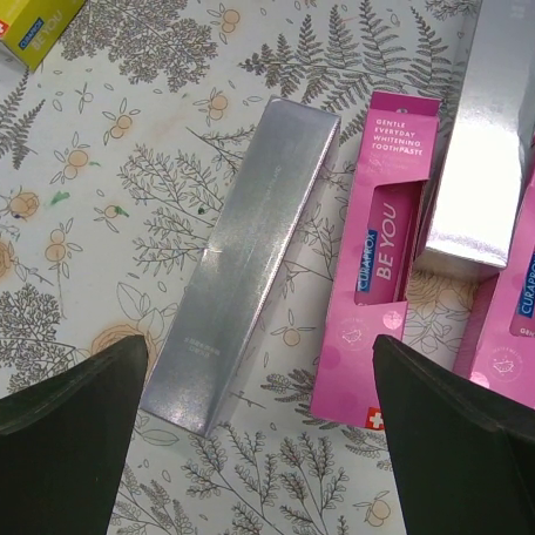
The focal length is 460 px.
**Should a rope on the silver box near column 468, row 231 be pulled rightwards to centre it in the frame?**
no

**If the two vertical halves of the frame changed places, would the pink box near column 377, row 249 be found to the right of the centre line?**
no

